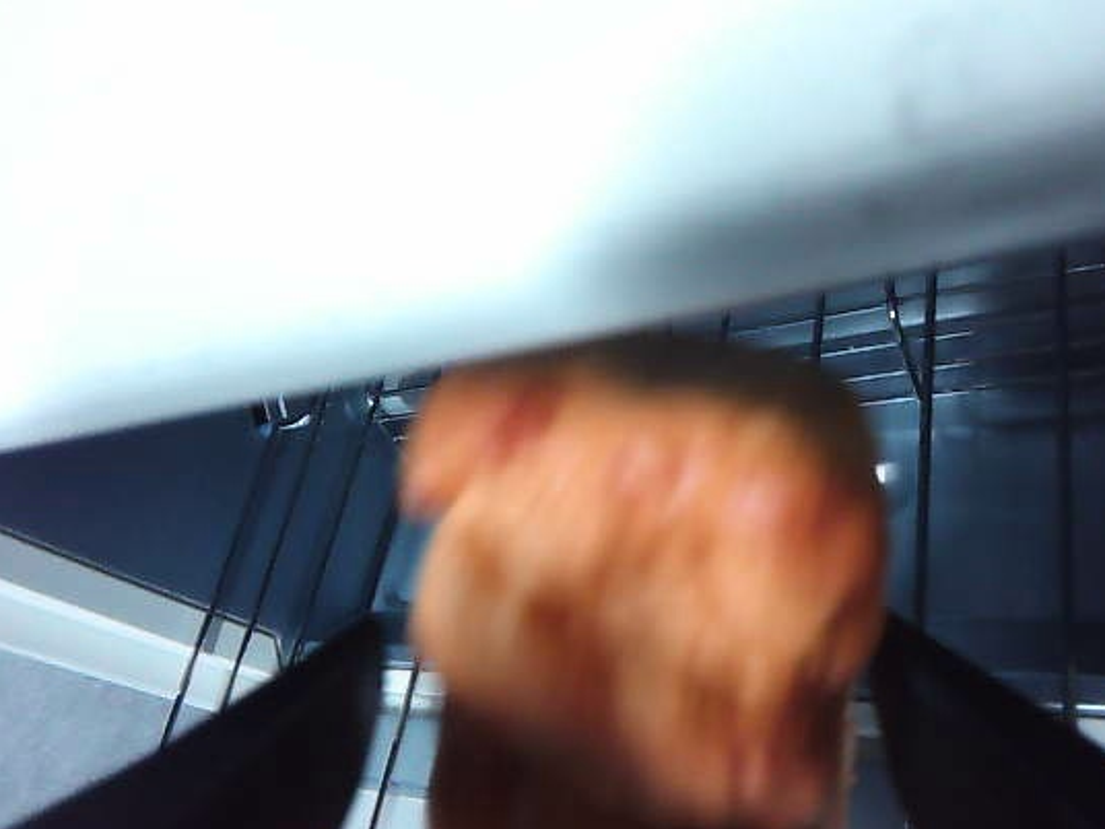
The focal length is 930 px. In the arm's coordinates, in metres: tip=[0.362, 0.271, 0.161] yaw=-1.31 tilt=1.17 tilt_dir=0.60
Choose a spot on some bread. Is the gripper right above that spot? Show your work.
Bread: pixel (638, 613)
Spot straight below the gripper: (630, 645)
Gap right in the picture ≈ 0.017 m
Gap up in the picture ≈ -0.010 m (measured parallel to the ground, though from here the point appears above the landing spot)
Picture right, in the arm's axes = (cos(yaw), sin(yaw)) = (cos(-1.31), sin(-1.31)) = (0.258, -0.966)
Picture up, in the arm's axes = (-sin(yaw), cos(yaw)) = (0.966, 0.258)
Move = gap right × picture right + gap up × picture up = 0.017 × (0.258, -0.966) + (-0.010) × (0.966, 0.258) = (-0.005, -0.019) m
New position = tip + move = (0.362, 0.271) + (-0.005, -0.019) = (0.357, 0.252) m
Distance to move = √((-0.005)² + (-0.019)²) = 0.01965 m
Lined up (within 0.02 m)? 0.01965 < 0.02, so yes
